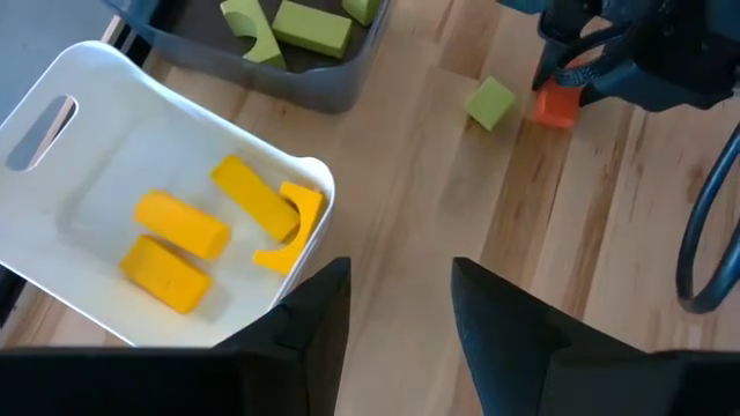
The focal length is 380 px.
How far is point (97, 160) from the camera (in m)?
0.293
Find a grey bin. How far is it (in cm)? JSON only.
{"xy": [180, 24], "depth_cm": 32.7}
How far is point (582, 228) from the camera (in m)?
0.300
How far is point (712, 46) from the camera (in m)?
0.198
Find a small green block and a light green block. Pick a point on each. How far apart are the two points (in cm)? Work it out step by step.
Small green block: at (491, 99), depth: about 30.0 cm
Light green block: at (243, 23), depth: about 30.2 cm
Offset across the image: about 21.1 cm
Depth offset = 30.2 - 30.0 = 0.2 cm
Straight-line distance = sqrt(offset across the image^2 + depth offset^2) = sqrt(21.1^2 + 0.2^2) = 21.1 cm
